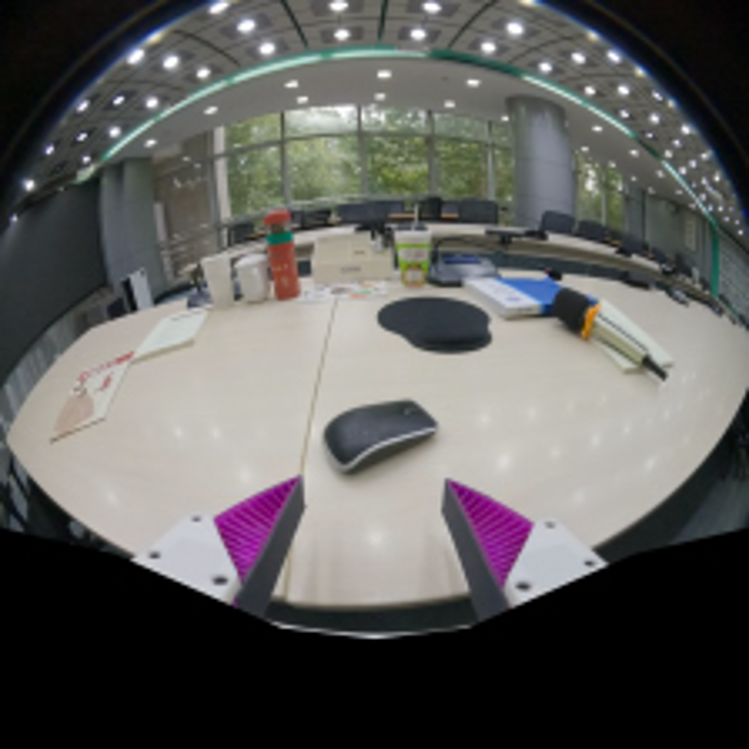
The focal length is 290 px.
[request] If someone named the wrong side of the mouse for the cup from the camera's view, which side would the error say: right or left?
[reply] right
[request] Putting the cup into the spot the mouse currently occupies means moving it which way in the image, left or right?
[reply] right
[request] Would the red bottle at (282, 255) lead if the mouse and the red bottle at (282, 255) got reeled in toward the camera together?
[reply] no
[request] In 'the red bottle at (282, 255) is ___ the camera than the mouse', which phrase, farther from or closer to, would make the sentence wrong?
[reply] closer to
